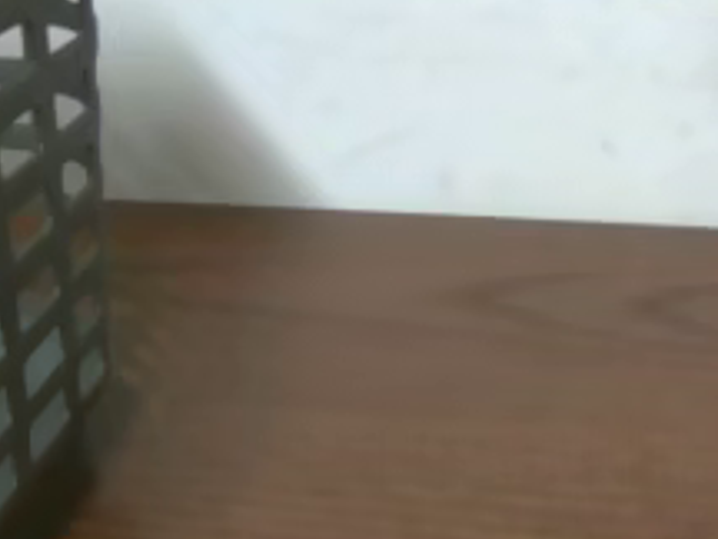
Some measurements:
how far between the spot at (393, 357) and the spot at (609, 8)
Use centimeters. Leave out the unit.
22.2
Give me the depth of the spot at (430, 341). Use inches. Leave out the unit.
19.7
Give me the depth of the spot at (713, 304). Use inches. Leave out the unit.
20.5
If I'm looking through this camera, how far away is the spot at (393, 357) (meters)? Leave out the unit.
0.487
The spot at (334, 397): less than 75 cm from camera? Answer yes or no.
Yes
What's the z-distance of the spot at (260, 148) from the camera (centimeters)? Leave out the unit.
63.1
